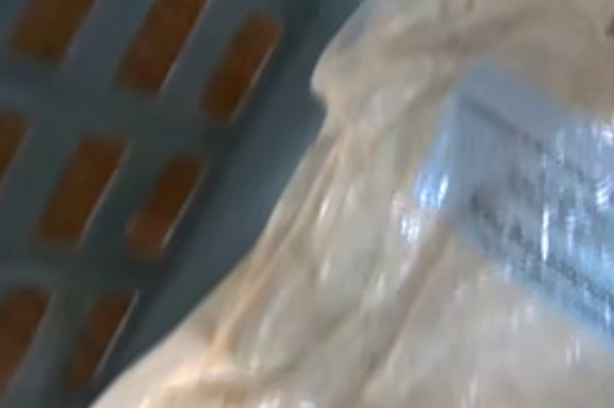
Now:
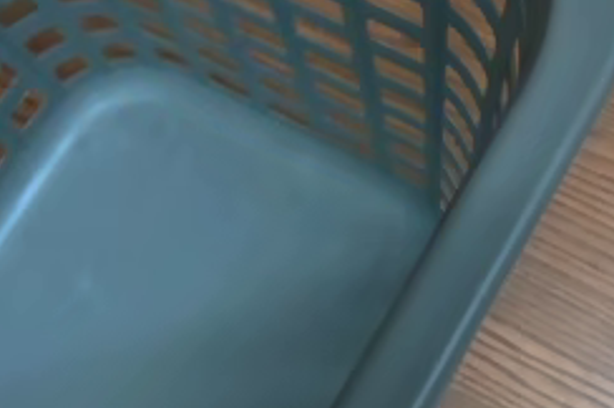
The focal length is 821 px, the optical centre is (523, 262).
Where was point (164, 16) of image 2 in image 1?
out of view
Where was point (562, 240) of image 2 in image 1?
out of view
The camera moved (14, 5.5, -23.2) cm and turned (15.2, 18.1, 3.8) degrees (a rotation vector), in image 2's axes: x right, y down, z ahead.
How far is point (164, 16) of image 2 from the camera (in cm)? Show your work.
Match in image 1: out of view, so can't triangulate
Estimated depth ~ 37.4 cm
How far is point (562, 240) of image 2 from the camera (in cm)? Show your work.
Match in image 1: out of view, so can't triangulate
Estimated depth ~ 44.6 cm
